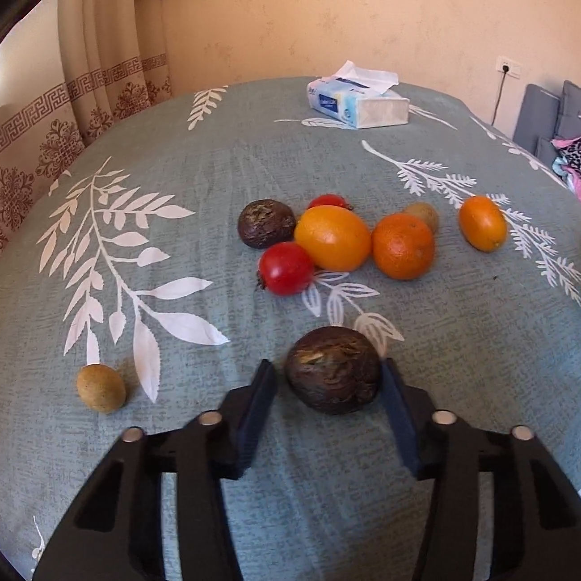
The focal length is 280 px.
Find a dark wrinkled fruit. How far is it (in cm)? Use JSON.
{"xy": [332, 369], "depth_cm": 10.8}
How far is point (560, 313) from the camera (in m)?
0.149
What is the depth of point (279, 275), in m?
0.139
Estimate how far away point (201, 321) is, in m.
0.142
